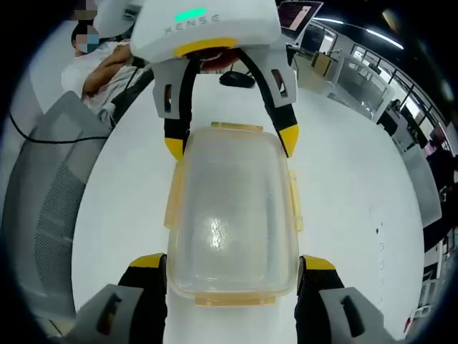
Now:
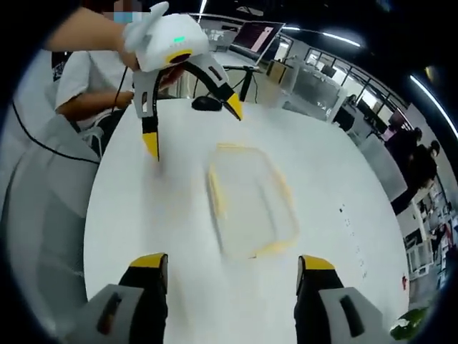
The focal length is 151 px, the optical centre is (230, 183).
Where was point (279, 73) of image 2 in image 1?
[324, 65]
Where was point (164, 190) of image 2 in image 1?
[165, 173]
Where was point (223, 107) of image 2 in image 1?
[257, 86]
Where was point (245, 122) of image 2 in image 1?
hidden
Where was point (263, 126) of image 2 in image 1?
[302, 111]
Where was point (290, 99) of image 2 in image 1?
[335, 92]
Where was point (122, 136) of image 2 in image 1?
[137, 111]
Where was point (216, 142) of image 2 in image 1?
[241, 123]
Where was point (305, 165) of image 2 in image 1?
[347, 166]
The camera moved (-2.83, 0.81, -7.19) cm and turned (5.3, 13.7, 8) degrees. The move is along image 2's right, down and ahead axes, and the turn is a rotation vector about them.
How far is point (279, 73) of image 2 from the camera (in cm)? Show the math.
Same point in image 1: (324, 65)
Lens distortion: too large to triangulate
Depth by eye ≈ 364.0 cm
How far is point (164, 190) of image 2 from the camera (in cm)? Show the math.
Same point in image 1: (165, 173)
Lens distortion: small
With the camera's turn undone = (165, 173) rotated by (-5.3, -13.7, -8) degrees = (116, 200)
Shift in x = 116 − 164 = -48 px
Pixels from centre = 116 − 230 = -114 px
Depth = (focal length × move right − pixels from centre × move ahead) ÷ shift = (151 × (-2.83) − (-114) × (-7.19)) ÷ (-48) = (-427.33 − 819.66) ÷ (-48) = -1246.99 ÷ (-48) = 26.0 cm
